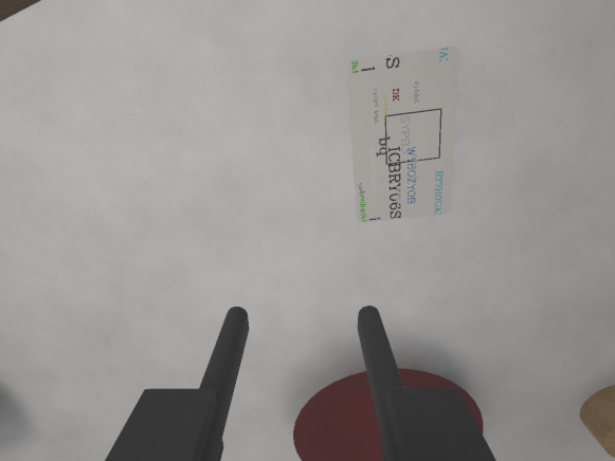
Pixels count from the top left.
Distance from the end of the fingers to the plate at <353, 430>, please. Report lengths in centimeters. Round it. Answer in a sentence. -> It measures 19 cm.
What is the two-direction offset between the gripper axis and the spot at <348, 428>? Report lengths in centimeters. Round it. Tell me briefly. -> Roughly 4 cm right and 17 cm down.
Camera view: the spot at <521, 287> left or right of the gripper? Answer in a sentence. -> That's right.
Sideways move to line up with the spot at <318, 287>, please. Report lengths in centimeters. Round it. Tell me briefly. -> Looks like 1 cm right.
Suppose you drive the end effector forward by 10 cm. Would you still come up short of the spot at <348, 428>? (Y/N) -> N
